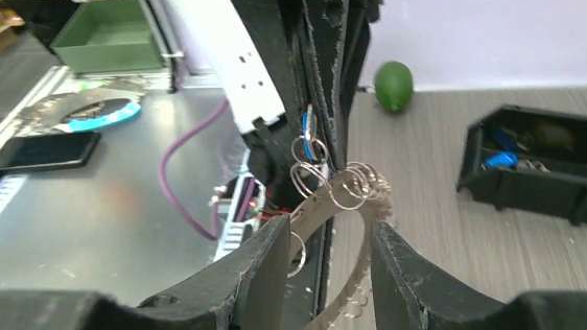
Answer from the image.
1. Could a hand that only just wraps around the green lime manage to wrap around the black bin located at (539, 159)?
No
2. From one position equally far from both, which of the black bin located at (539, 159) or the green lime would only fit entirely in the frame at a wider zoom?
The black bin
